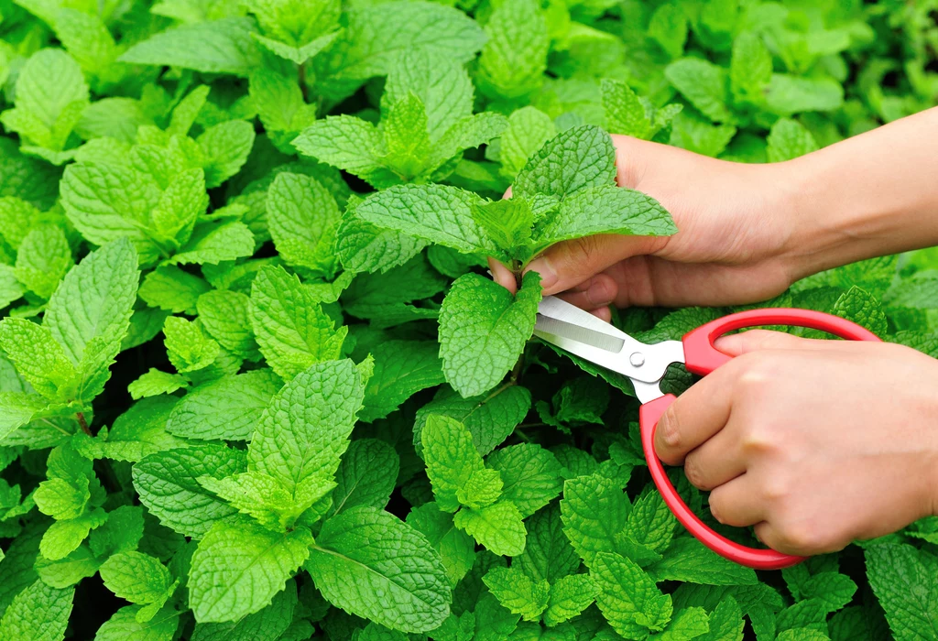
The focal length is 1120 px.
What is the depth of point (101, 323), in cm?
51.5
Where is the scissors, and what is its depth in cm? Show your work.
Position in the image: (655, 400)
Opposite edges: (553, 296), (804, 558)
Span in the image = √((804 − 553)² + (558 − 296)²) = 363 px
Physical span ≈ 16.1 cm
Distance = focal length × physical span / span in the image = 1120 × 16.1 / 363 = 49.7 cm
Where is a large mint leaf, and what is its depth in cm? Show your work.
Position in the image: (93, 313)
Opposite edges: (77, 397), (111, 244)
Span in the image = √((111 − 77)² + (397 − 244)²) = 157 px
Physical span ≈ 7.3 cm
Distance = focal length × physical span / span in the image = 1120 × 7.3 / 157 = 52.1 cm
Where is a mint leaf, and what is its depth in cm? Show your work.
Position in the image: (308, 428)
Opposite edges: (279, 482), (345, 360)
Span in the image = √((345 − 279)² + (482 − 360)²) = 139 px
Physical span ≈ 5.8 cm
Distance = focal length × physical span / span in the image = 1120 × 5.8 / 139 = 46.7 cm
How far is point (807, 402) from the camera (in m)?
0.44
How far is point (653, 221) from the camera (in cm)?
45.6
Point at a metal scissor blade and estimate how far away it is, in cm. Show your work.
Position in the image: (603, 342)
Opposite edges: (538, 315), (680, 362)
Span in the image = √((680 − 538)² + (362 − 315)²) = 150 px
Physical span ≈ 6.8 cm
Distance = focal length × physical span / span in the image = 1120 × 6.8 / 150 = 50.8 cm
